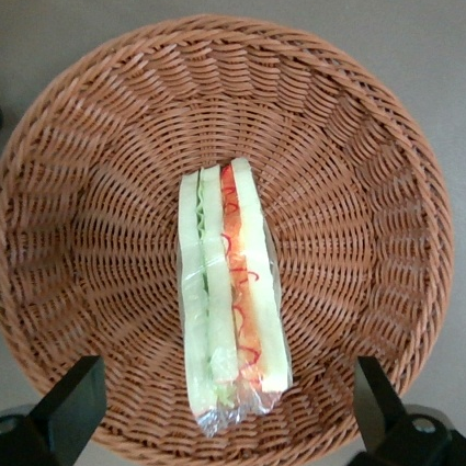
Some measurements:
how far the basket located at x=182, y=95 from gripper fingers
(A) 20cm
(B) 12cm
(A)
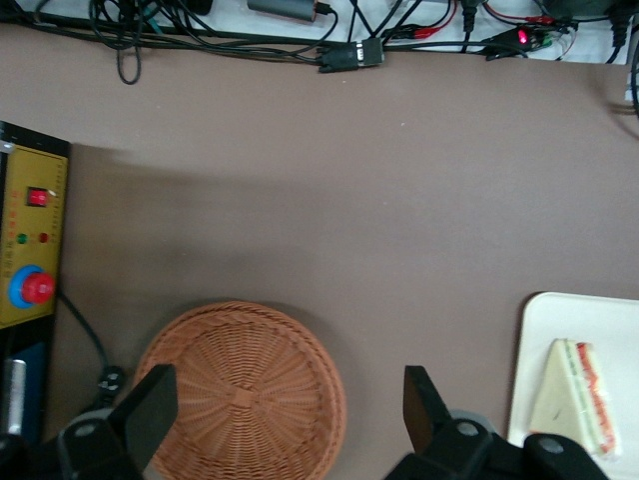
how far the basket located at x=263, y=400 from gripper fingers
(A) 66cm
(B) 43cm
(B)
